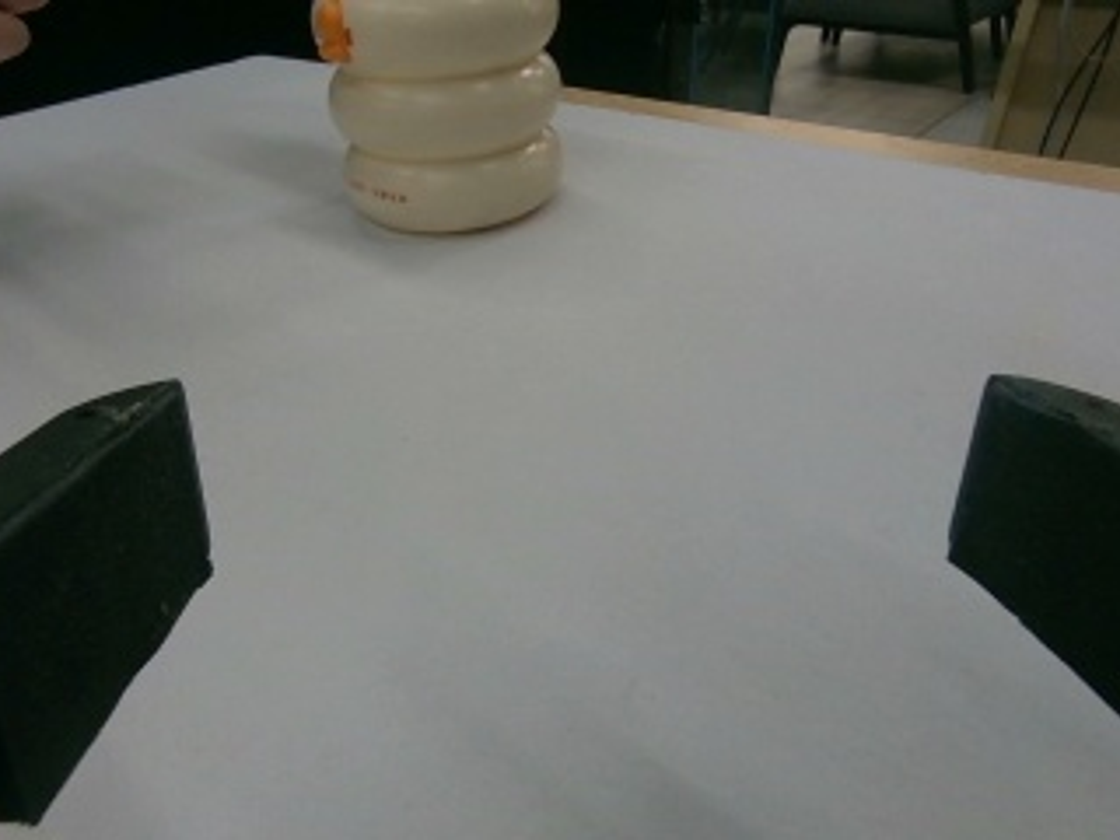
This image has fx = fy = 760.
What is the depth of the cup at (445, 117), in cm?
32.2
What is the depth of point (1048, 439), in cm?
7.5
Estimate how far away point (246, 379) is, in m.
0.25
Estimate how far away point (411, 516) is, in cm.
19.6
